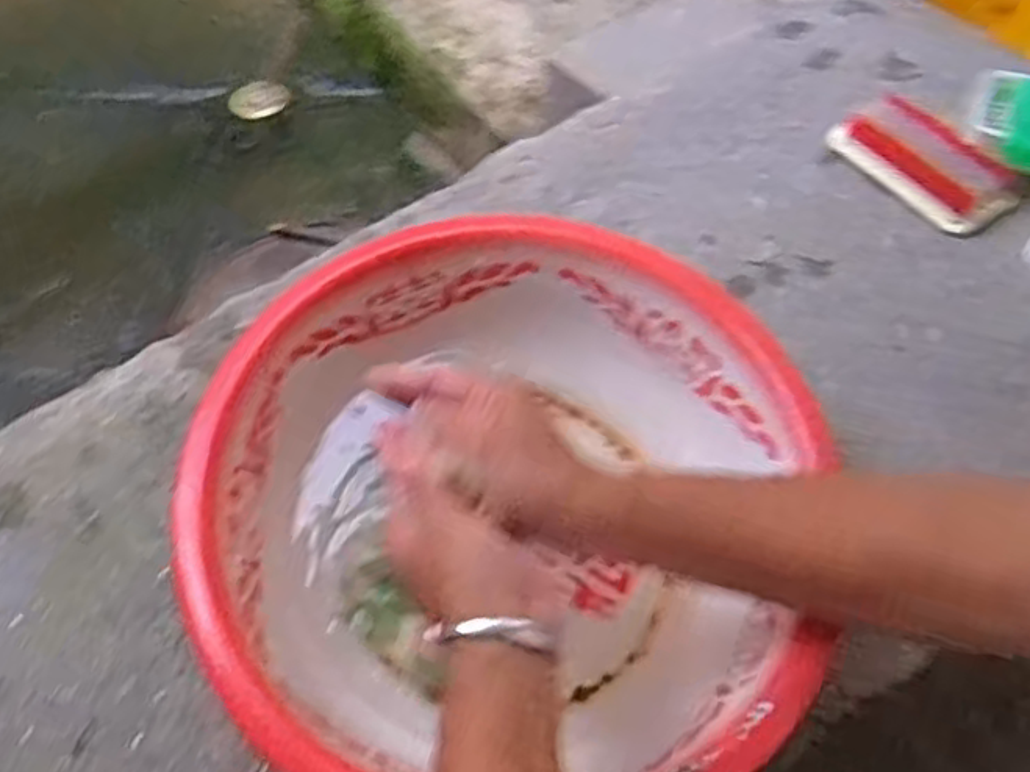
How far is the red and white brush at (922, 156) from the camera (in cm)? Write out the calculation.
Edge pixels: (852, 111), (999, 218)
Actual size across the line of sight ≈ 14.4 cm
Size in the image = √((999 - 852)² + (218 - 111)²) = 182 px
Focal length ≈ 920 px
Distance = focal length · actual size / size in the image = 920 · 14.4 / 182 = 72.8 cm
